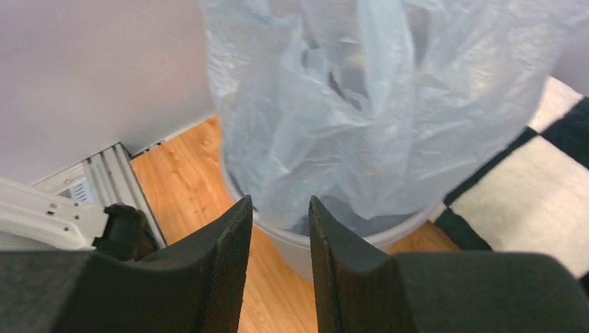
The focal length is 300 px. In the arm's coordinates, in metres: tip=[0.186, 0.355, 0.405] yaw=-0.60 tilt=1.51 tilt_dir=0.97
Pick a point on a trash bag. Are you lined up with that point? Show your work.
Trash bag: at (377, 93)
Spot straight below the gripper: (309, 328)
Gap right in the image: about 0.058 m
Gap up in the image: about 0.066 m
Image right, in the arm's axes = (cos(yaw), sin(yaw)) = (cos(-0.60), sin(-0.60)) = (0.825, -0.565)
Image up, in the arm's axes = (-sin(yaw), cos(yaw)) = (0.565, 0.825)
Move = gap right * image right + gap up * image up = 0.058 * (0.825, -0.565) + 0.066 * (0.565, 0.825) = (0.085, 0.022) m
Target = tip + move = (0.186, 0.355) + (0.085, 0.022) = (0.271, 0.377) m
Distance to move = sqrt(0.085^2 + 0.022^2) = 0.088 m
Lined up (within 0.02 m)? 0.088 >= 0.02, so no
